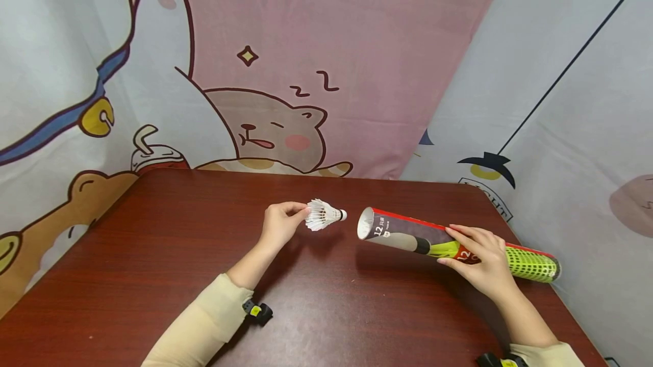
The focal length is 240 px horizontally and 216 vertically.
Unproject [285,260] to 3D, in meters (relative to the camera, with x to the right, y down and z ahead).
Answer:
(-0.073, 0.178, 0.506)

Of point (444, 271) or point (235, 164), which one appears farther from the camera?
point (235, 164)

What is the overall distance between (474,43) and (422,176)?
38.6 cm

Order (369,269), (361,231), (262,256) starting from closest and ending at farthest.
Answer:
(262,256) → (361,231) → (369,269)

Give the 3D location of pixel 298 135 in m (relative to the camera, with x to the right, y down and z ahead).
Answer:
(-0.054, -0.141, 0.617)

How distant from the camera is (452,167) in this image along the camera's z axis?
70.1cm

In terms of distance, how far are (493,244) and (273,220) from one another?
1.244 ft

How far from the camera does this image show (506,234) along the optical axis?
59.0 cm

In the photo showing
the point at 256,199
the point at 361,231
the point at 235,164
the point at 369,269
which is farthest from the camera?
the point at 235,164

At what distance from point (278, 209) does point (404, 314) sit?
31.1 centimetres

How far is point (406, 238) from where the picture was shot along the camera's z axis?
40.4cm

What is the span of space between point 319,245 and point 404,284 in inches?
7.57

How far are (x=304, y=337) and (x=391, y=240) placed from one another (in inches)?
8.98

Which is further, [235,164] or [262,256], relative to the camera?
[235,164]

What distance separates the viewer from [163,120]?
60.6cm

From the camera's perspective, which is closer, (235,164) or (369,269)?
(369,269)

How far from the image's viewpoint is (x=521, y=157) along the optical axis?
0.591m

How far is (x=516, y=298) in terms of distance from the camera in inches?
14.37

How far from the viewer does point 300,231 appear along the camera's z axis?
1.871ft

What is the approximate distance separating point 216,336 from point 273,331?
9.8cm

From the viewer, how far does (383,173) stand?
0.709 metres

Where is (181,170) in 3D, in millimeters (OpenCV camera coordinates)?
(-415, -47, 720)

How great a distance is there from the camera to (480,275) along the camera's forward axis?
0.391 m
